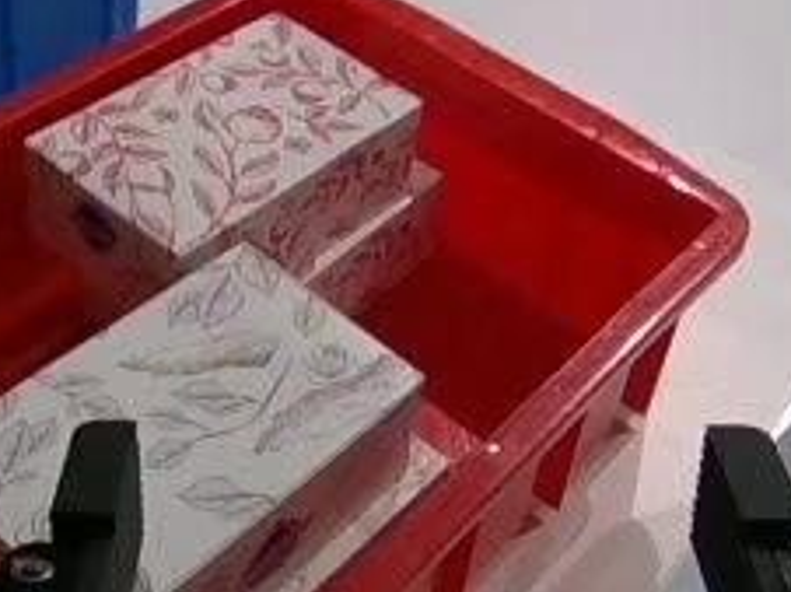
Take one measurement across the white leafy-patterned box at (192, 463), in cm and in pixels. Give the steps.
Actual span ≈ 7.3 cm
Edges: (85, 344), (288, 571)
Span in pixels = √((288 − 85)² + (571 − 344)²) = 305 px
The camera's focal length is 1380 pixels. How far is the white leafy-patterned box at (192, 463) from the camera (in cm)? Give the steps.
Depth = focal length × actual span / span in pixels = 1380 × 7.3 / 305 = 33.0 cm
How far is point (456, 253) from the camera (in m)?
0.47
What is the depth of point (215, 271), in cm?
35.8
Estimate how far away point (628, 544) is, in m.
0.40
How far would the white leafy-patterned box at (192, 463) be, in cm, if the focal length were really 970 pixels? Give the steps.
Depth = focal length × actual span / span in pixels = 970 × 7.3 / 305 = 23.2 cm
